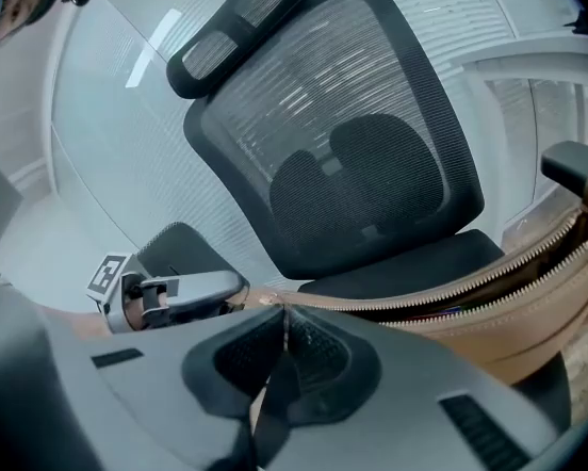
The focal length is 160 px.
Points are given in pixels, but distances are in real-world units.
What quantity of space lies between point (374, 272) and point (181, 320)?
37.4 cm

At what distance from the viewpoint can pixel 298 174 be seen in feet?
0.937

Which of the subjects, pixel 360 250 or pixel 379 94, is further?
pixel 360 250

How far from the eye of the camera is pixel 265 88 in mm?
233

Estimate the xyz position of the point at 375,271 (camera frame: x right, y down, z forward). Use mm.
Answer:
(191, 85, 356)

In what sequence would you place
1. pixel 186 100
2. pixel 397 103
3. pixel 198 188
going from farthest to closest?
pixel 198 188 → pixel 186 100 → pixel 397 103

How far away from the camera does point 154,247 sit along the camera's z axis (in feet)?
1.085

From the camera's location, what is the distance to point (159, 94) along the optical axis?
0.321m

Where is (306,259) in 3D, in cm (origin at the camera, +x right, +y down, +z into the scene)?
(2.9, 5.8, 38.3)

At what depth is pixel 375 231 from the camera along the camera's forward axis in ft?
0.991

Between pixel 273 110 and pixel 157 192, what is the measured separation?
0.679 metres

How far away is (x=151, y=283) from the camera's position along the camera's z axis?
126 millimetres

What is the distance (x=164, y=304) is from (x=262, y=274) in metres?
0.722

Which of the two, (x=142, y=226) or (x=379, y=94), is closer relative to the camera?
(x=379, y=94)

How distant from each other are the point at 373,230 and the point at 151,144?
0.806m

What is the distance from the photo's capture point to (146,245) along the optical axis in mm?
313

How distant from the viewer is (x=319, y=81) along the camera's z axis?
0.650ft
